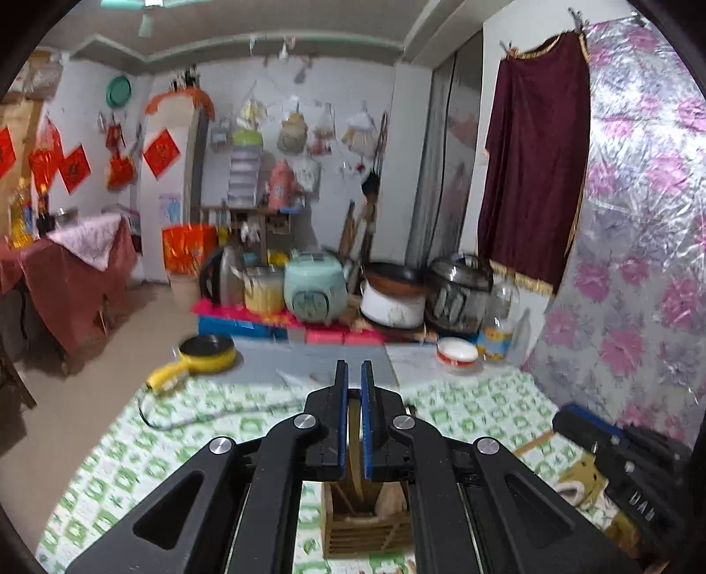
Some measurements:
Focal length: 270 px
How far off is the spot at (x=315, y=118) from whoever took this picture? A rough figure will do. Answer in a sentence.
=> Looking through the camera, the spot at (x=315, y=118) is about 192 cm away.
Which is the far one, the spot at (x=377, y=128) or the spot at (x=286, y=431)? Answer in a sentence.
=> In terms of distance to the camera, between the spot at (x=377, y=128) and the spot at (x=286, y=431) the larger belongs to the spot at (x=377, y=128).
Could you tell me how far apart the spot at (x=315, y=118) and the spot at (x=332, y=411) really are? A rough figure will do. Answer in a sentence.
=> The spot at (x=315, y=118) and the spot at (x=332, y=411) sit about 246 cm from each other.
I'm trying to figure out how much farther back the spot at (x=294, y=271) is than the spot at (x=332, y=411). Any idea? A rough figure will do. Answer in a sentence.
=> The camera's distance to the spot at (x=294, y=271) is greater than its distance to the spot at (x=332, y=411) by 76 cm.
